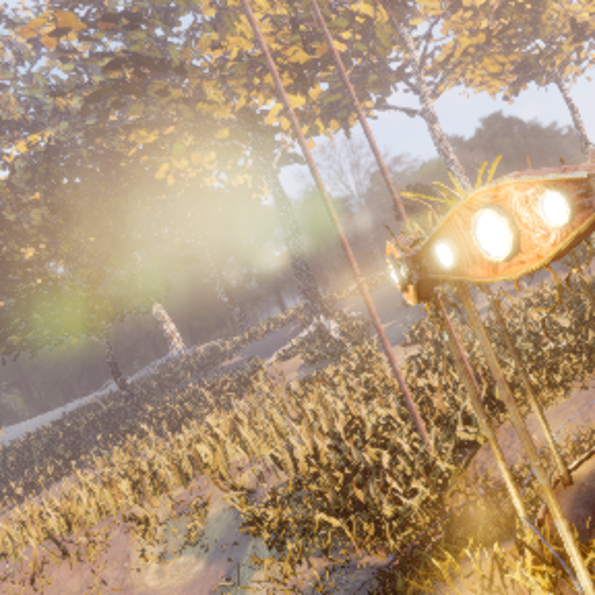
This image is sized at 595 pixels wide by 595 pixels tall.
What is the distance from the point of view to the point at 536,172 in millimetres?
4000

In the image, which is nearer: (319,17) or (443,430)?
(443,430)

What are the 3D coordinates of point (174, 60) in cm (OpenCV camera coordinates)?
(-672, -1345, 3722)

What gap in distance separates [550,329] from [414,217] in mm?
25308

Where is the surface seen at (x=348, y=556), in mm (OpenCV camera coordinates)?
(1064, 4810, 13112)

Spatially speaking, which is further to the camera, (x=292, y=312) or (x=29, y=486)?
(x=292, y=312)

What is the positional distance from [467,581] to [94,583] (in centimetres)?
1381

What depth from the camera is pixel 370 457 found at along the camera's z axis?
51.6ft

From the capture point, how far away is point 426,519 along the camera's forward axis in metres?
12.6

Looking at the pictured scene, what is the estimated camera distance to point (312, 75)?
45163mm

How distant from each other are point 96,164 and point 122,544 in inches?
1567

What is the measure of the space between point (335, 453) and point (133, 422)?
32256mm

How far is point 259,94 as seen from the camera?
4224 cm

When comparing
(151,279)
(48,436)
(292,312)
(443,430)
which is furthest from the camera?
(292,312)

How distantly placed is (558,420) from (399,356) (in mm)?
16359

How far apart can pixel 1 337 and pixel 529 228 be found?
44264 mm

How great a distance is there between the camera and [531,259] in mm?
4181

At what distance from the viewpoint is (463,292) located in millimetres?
5315

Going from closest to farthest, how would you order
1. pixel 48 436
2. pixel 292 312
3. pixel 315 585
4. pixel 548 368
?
pixel 315 585 < pixel 548 368 < pixel 48 436 < pixel 292 312

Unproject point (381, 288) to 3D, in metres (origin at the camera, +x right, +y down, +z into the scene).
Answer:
(6.97, -0.95, 52.89)

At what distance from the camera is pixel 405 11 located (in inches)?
1520

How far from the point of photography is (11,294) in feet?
127
